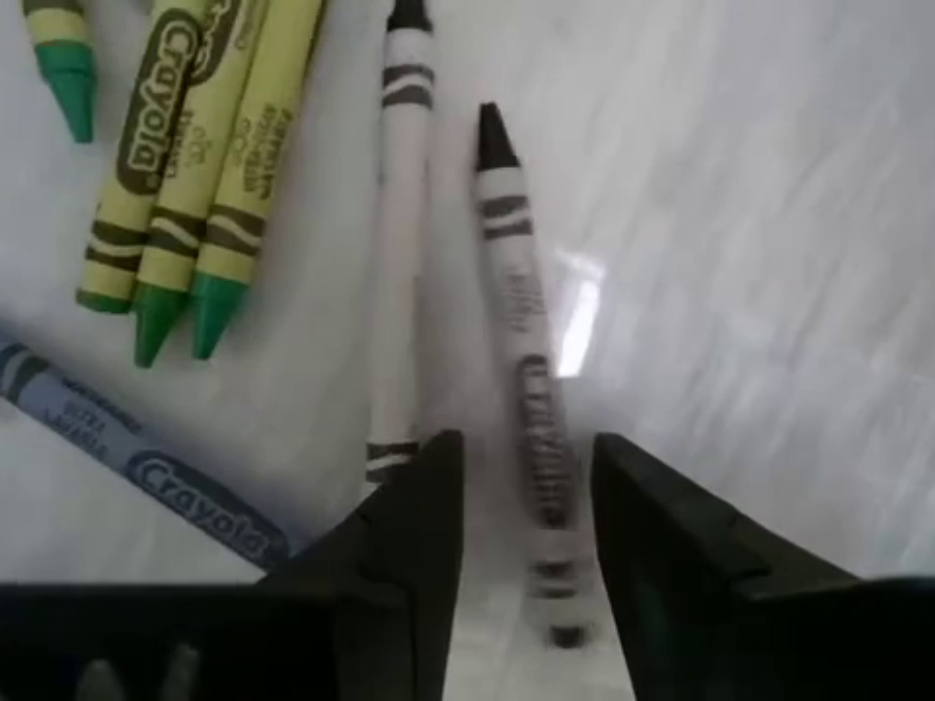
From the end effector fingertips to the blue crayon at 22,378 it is 0.081 meters.
